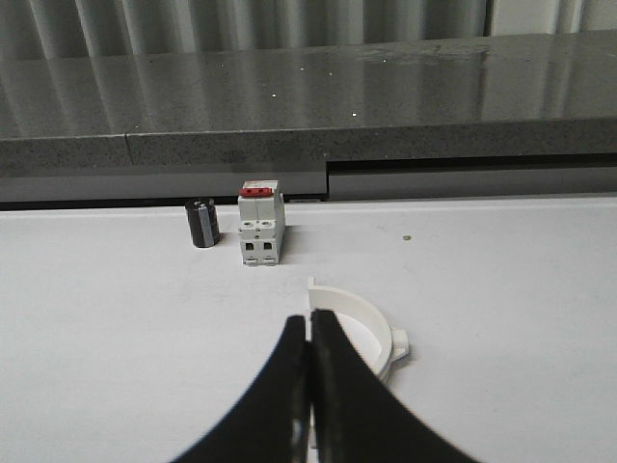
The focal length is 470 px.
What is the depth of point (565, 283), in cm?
41.8
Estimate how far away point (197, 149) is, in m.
0.541
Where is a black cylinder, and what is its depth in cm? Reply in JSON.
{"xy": [200, 209], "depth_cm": 48.6}
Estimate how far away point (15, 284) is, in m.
0.467
